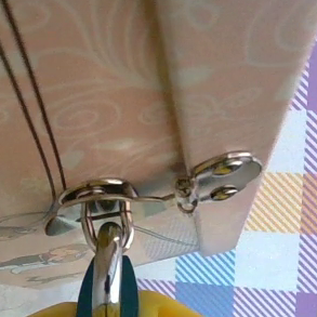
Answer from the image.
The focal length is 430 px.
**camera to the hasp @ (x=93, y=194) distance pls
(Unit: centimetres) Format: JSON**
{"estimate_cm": 7.5}

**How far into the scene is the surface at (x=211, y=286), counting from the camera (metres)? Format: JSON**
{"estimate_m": 0.661}

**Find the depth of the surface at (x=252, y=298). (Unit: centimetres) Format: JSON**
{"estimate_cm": 65.6}

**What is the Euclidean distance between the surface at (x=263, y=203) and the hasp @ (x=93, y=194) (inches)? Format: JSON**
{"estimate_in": 23.2}

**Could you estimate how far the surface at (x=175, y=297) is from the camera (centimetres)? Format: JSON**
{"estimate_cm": 66.9}

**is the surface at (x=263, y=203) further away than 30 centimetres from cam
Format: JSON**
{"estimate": true}

